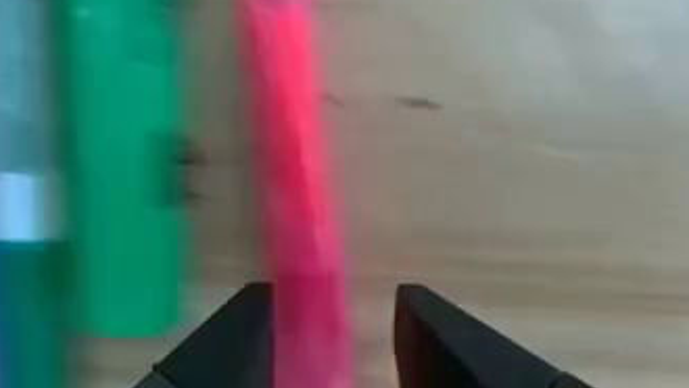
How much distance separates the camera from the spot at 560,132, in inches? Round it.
5 in, roughly.

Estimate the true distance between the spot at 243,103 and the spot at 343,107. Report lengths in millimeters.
Looks like 17 mm.

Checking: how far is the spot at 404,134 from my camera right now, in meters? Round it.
0.12 m from the camera.

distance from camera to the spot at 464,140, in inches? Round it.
5 in, roughly.

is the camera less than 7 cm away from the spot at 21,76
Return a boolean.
false

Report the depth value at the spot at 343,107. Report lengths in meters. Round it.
0.11 m, roughly.

